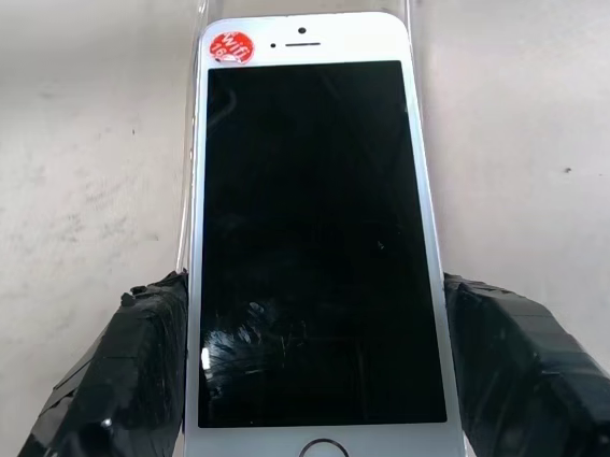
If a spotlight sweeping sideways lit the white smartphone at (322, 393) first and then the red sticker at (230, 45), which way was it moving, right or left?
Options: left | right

left

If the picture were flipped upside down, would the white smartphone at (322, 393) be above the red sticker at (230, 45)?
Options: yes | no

yes

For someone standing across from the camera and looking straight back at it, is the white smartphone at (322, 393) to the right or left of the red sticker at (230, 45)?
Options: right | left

left

